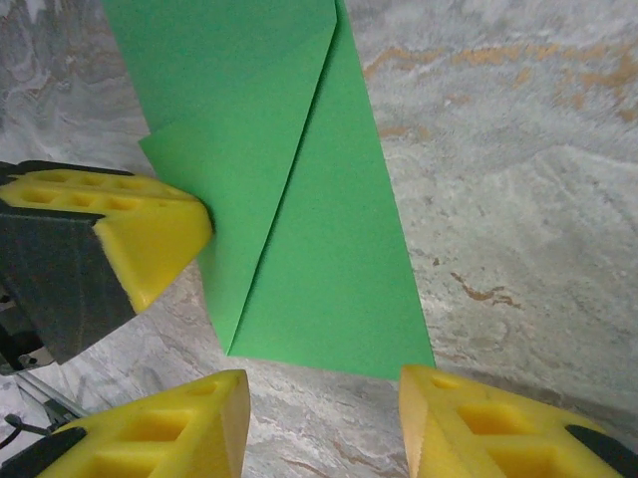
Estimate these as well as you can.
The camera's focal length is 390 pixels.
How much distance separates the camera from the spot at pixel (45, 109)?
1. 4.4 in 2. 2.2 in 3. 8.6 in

3. 8.6 in

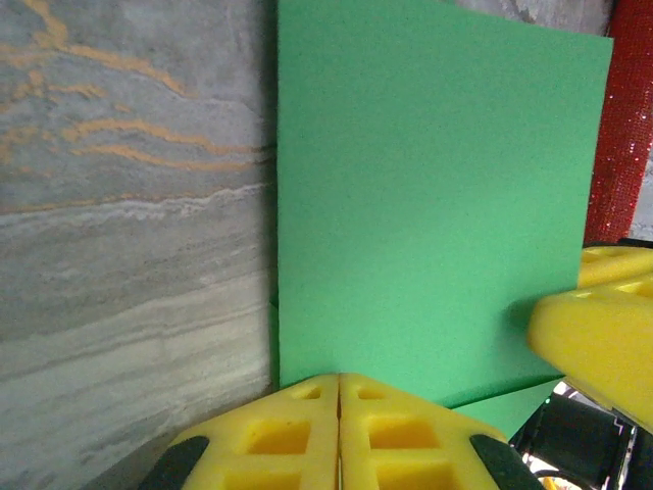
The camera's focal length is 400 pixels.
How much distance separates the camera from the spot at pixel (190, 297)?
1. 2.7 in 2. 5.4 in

1. 2.7 in

